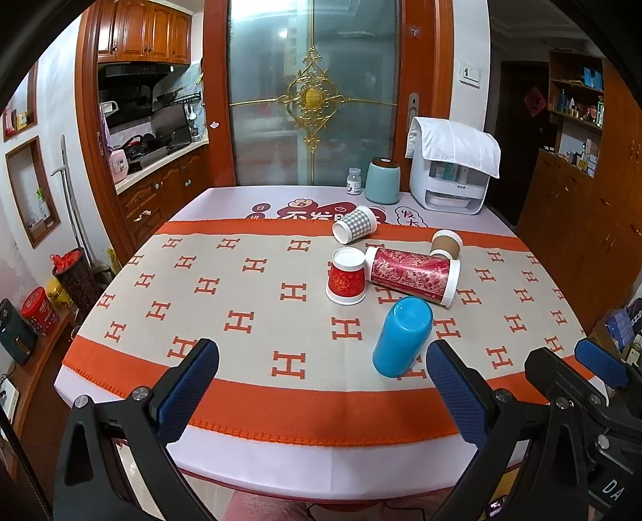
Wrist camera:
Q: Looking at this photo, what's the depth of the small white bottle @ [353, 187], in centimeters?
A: around 79.3 centimeters
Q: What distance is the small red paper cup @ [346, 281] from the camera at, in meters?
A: around 0.397 meters
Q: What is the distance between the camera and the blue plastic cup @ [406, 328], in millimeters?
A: around 261 millimeters
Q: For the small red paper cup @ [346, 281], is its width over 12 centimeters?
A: no
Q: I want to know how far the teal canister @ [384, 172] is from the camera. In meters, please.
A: around 0.689 meters
